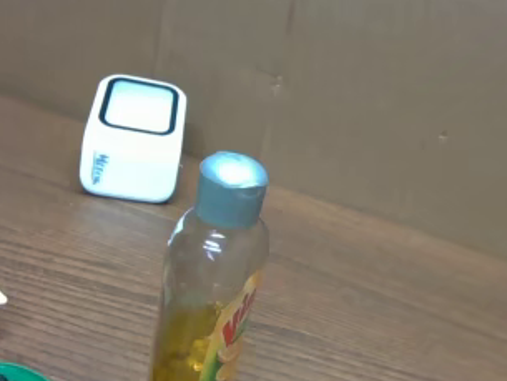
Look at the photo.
Cropping in from just one edge, from which edge, bottom or top, would the white barcode scanner at (133, 133) survive longer than the bottle at (218, 242)?
A) top
B) bottom
Answer: B
To set a block down between the bottle at (218, 242) and the white barcode scanner at (133, 133) in the image, which side of the bottle at (218, 242) should it go on, right or left?
A) right
B) left
Answer: B
In photo terms, if a rope tied to the white barcode scanner at (133, 133) is pulled leftwards, does the white barcode scanner at (133, 133) move toward the centre or away from the centre?
A) away from the centre
B) toward the centre
Answer: A
When a scanner sweeps this picture from top to bottom, does it reach the bottle at (218, 242) earlier than the white barcode scanner at (133, 133)?
A) yes
B) no
Answer: B
Consider two claims. First: the bottle at (218, 242) is farther from the lens than the white barcode scanner at (133, 133). Second: the white barcode scanner at (133, 133) is farther from the lens than the bottle at (218, 242). Which one is correct, the first claim or the second claim?
A) the first claim
B) the second claim
Answer: B
